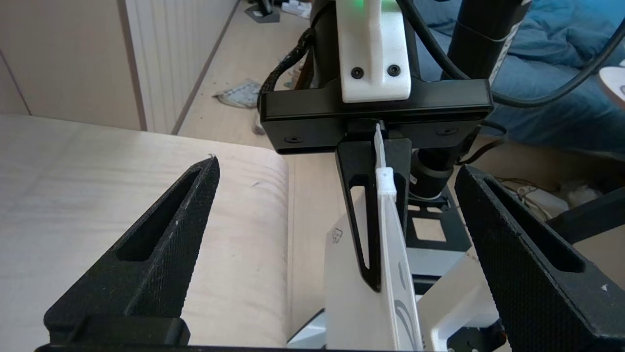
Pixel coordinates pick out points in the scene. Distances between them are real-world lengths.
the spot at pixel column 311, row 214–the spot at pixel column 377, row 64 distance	4 ft
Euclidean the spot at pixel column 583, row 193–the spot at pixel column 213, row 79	7 ft
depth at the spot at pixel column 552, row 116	4 ft
